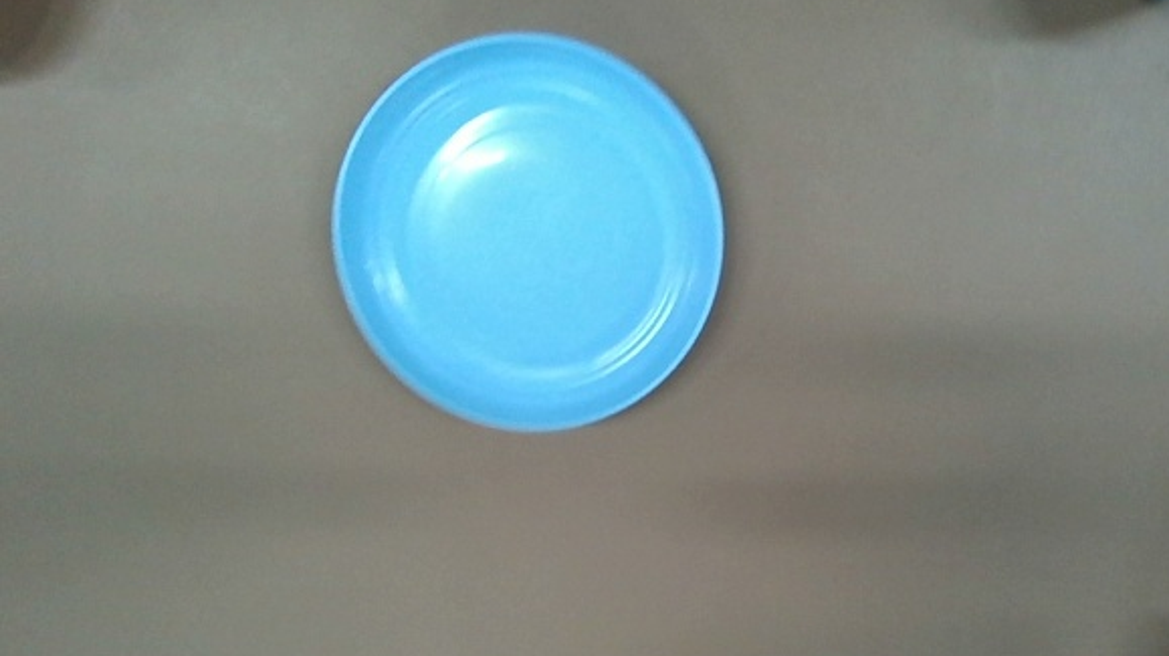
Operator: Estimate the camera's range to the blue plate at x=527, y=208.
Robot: Around 40.8 centimetres.
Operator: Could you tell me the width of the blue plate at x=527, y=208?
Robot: It measures about 19.9 centimetres.
